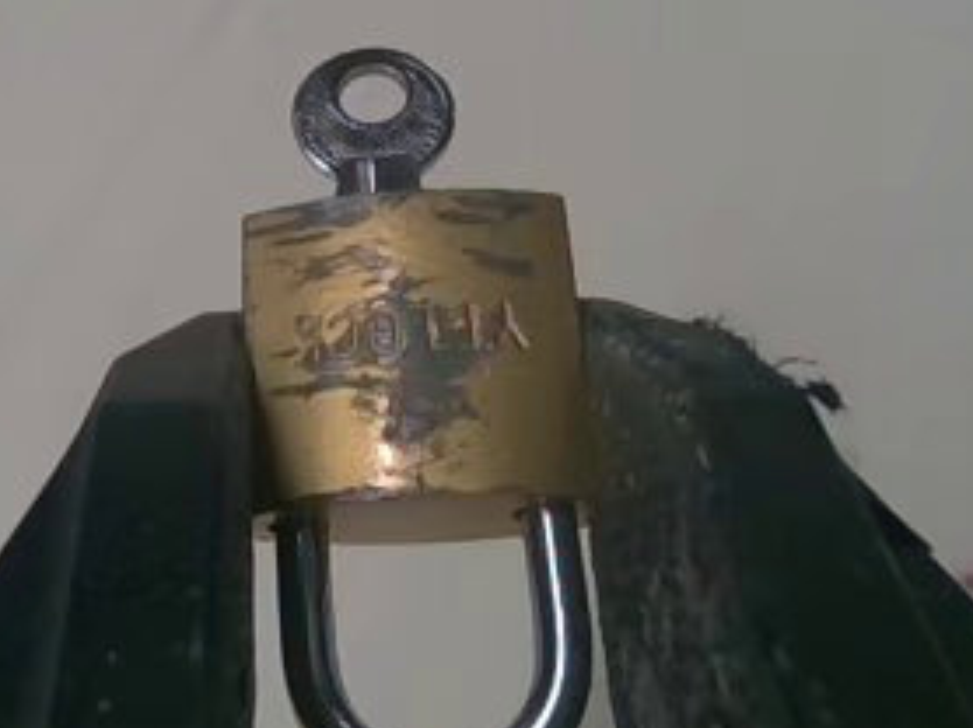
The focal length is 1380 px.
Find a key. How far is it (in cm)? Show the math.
Pixel: (372, 120)
Endpoints: (322, 170), (429, 64)
Size in the image = sqrt((429 - 322)^2 + (170 - 64)^2) = 151 px
Real size: about 1.2 cm
Depth = focal length * real size / size in the image = 1380 * 1.2 / 151 = 11.0 cm
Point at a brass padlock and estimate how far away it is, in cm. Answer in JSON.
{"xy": [414, 355], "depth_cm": 8.8}
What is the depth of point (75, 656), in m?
0.064
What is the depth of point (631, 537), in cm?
8.1
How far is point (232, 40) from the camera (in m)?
0.358
